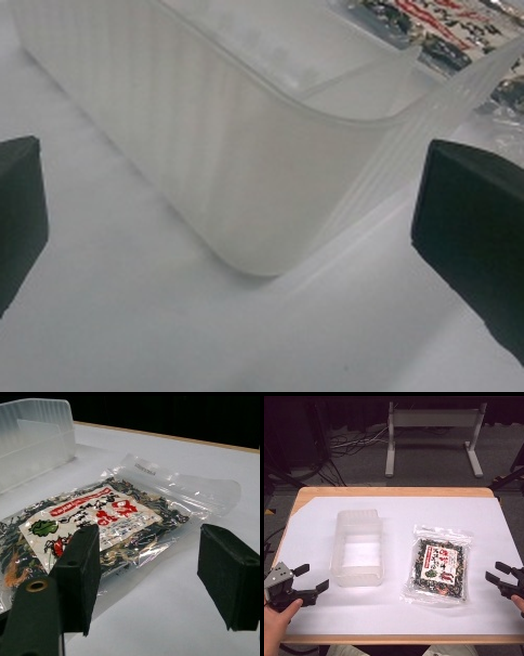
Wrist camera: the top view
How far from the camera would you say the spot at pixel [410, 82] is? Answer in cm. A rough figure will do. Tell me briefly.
From the lens, the spot at pixel [410, 82] is about 23 centimetres away.
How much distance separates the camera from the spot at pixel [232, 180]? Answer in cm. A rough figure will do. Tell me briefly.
From the lens, the spot at pixel [232, 180] is about 15 centimetres away.
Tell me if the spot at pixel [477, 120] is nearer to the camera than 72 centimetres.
Yes.
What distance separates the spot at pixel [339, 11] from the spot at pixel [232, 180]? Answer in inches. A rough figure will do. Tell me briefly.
distance from the spot at pixel [339, 11] to the spot at pixel [232, 180] is roughly 11 inches
